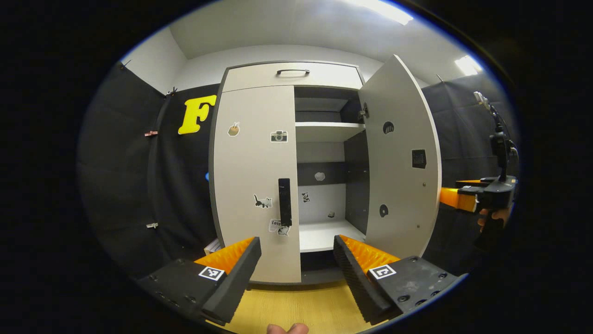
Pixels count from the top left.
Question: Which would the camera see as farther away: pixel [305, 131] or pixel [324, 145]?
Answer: pixel [324, 145]

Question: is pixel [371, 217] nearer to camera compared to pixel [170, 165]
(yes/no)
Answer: yes

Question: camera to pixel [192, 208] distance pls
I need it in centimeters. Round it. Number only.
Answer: 76

